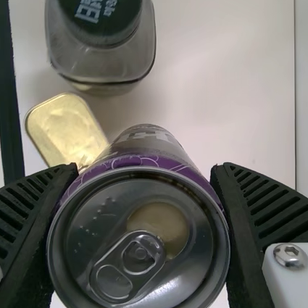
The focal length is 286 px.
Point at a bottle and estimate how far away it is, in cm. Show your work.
Pixel: (102, 60)
Edges: (46, 35), (155, 35)
Size in pixels = 155 − 46 = 109 px
Real size ≈ 6.4 cm
Depth = focal length × real size / size in pixels = 286 × 6.4 / 109 = 16.8 cm
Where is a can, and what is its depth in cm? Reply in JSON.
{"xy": [109, 236], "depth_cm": 8.3}
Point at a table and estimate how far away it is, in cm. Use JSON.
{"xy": [225, 88], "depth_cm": 31.4}
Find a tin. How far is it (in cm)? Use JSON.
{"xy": [64, 124], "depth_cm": 23.8}
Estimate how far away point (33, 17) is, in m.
0.270
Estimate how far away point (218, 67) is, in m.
0.311
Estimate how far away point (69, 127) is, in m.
0.239
